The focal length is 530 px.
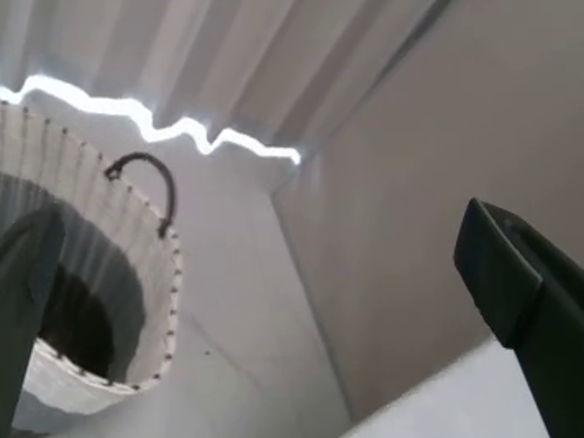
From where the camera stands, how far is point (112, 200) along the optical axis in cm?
83.2

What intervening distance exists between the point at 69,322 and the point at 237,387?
0.42 metres

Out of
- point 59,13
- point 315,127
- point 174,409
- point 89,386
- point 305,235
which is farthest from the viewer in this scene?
point 315,127

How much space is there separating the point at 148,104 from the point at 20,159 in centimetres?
77.4

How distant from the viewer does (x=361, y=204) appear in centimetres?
144.3

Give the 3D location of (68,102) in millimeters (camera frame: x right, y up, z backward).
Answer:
(-650, 340, -1475)

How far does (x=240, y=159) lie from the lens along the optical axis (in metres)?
1.71

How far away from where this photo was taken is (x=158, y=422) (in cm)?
103.9

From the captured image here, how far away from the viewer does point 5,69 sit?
4.396 ft

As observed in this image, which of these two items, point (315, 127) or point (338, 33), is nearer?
point (338, 33)

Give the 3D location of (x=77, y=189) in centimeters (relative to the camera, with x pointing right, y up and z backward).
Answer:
(-36.2, 5.0, -85.9)

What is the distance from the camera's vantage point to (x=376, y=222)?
1.39 meters

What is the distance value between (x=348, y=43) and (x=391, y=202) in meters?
0.55

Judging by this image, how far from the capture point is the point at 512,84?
120.2 centimetres

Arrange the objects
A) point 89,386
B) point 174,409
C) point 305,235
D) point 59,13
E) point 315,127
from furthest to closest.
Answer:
1. point 315,127
2. point 305,235
3. point 59,13
4. point 174,409
5. point 89,386

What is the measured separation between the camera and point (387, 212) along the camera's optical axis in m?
1.37

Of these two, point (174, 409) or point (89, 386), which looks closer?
point (89, 386)

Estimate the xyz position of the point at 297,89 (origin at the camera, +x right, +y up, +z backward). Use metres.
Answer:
(0.012, 0.409, -1.703)

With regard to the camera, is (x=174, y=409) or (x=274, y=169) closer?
(x=174, y=409)

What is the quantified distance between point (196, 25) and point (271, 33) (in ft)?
0.71

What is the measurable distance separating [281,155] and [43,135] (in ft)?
3.58

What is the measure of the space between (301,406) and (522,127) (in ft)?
2.55

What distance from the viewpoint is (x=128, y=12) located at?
1.35 m
